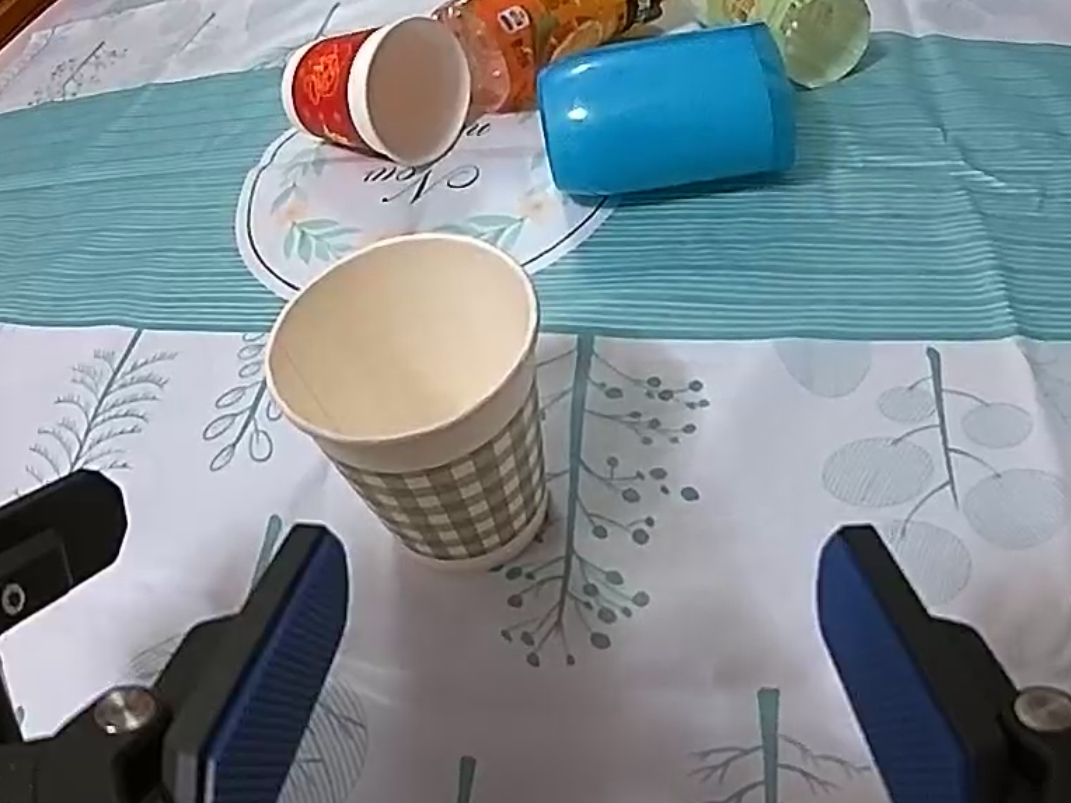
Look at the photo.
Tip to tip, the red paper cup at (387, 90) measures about 3.6 in.
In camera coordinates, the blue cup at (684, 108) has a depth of 13.1 in.
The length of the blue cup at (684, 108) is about 3.9 in.
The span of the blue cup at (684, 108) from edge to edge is 2.5 in.
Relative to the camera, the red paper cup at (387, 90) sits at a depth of 14.7 in.
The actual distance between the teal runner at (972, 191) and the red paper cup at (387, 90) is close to 10.4 in.
